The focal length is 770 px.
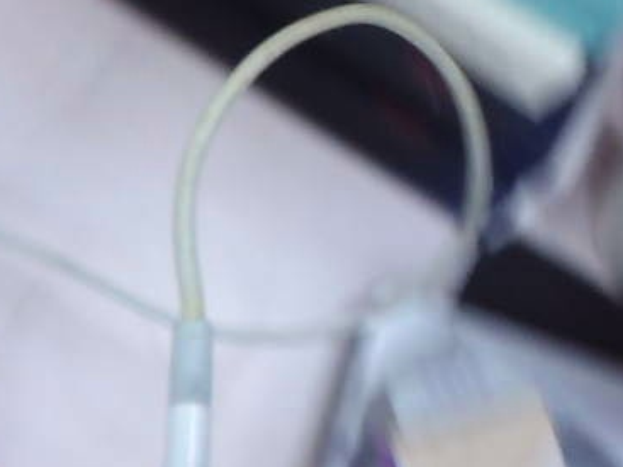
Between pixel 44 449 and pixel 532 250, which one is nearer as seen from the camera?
pixel 44 449

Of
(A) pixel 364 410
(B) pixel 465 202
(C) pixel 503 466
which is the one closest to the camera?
(C) pixel 503 466

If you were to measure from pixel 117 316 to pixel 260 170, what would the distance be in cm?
8.0

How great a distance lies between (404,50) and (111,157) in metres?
0.12

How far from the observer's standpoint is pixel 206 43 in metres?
0.30

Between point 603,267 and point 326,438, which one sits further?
point 603,267

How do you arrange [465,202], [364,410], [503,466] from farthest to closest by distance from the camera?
[465,202] > [364,410] > [503,466]

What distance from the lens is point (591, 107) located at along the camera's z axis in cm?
30.3

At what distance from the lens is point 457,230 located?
32.9 centimetres

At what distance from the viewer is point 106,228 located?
0.28m

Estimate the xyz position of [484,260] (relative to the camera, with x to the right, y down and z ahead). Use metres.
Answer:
(0.072, 0.011, 0.329)

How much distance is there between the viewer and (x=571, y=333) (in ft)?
1.09

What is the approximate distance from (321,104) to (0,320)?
0.473 feet

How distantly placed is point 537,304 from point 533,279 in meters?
0.01

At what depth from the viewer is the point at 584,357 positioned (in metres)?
0.33

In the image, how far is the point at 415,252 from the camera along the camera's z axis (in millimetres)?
322

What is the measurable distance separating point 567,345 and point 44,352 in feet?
0.69

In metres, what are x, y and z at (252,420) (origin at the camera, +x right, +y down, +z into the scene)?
(-0.022, 0.069, 0.286)

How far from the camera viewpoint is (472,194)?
31.4cm

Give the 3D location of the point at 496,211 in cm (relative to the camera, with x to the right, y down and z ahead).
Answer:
(7.5, -0.9, 31.9)

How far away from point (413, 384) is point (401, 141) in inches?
3.73

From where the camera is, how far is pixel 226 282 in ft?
0.96
